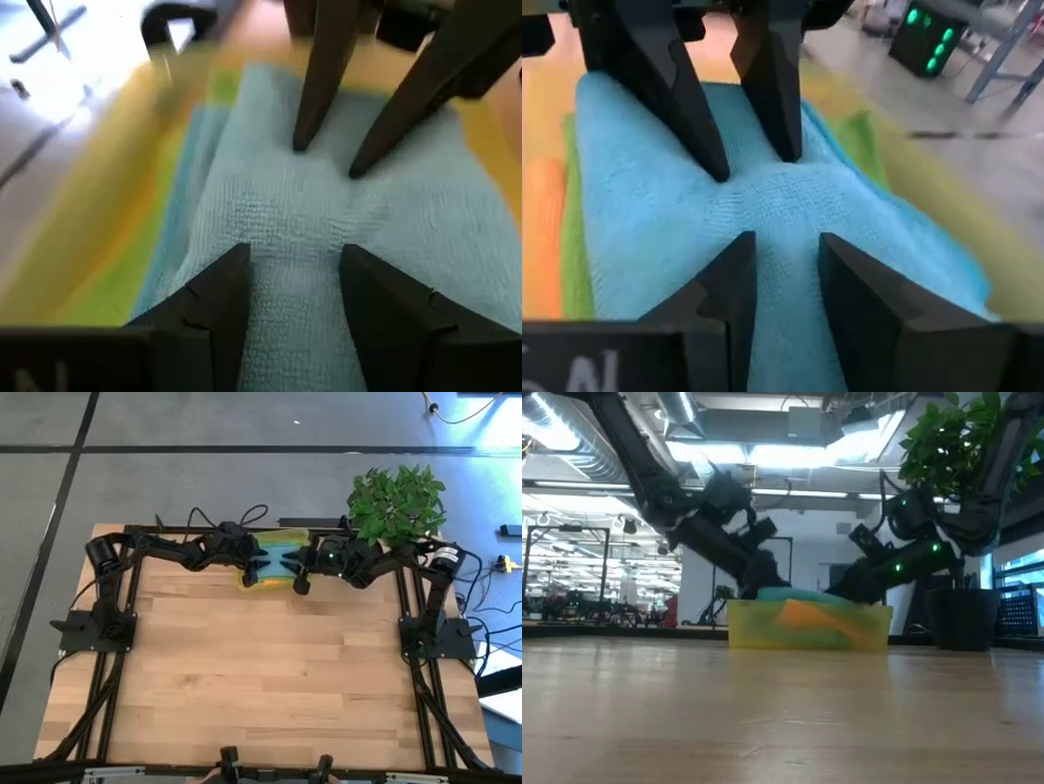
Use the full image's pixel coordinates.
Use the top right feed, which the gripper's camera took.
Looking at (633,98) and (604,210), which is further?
(633,98)

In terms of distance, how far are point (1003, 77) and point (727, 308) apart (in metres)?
3.11

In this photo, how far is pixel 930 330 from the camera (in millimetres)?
56

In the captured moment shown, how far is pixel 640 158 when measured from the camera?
0.384 feet

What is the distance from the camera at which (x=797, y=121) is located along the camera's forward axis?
0.14 meters

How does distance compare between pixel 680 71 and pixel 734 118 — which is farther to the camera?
pixel 734 118

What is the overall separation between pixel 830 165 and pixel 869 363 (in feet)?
0.27

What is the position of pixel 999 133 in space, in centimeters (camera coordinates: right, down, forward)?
(138.4, -40.1, 237.1)

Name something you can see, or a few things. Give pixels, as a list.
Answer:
- orange towel (542, 233)
- green towel (574, 273)

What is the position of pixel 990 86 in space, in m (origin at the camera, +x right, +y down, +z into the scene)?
(1.670, -0.886, 2.988)

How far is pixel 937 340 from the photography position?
52 millimetres

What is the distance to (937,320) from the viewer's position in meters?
0.06

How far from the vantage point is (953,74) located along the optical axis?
2992 mm

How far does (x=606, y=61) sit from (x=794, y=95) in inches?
3.05

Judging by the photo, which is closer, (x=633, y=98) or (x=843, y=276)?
(x=843, y=276)

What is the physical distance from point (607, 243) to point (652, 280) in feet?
0.07

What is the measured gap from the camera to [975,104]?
2632mm

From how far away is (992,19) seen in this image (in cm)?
235.9
